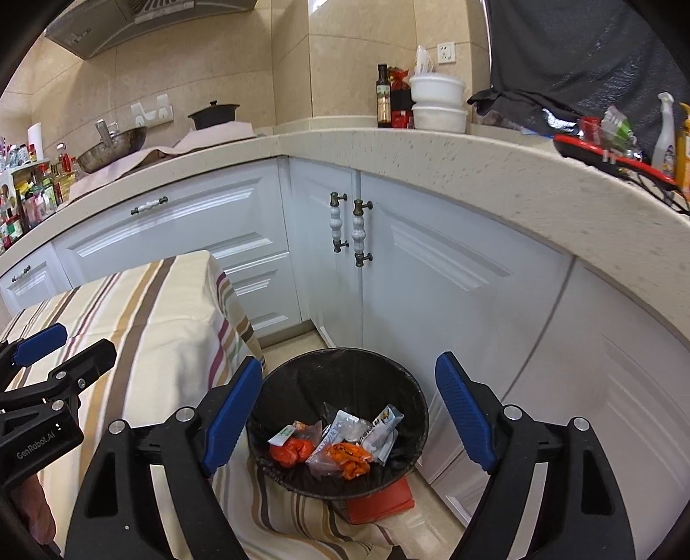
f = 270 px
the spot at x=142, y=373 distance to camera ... 204 mm
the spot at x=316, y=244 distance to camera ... 698 mm
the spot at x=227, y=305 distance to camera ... 464 mm
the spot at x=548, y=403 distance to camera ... 192 mm
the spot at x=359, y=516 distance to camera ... 445 mm
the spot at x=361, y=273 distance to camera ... 511 mm
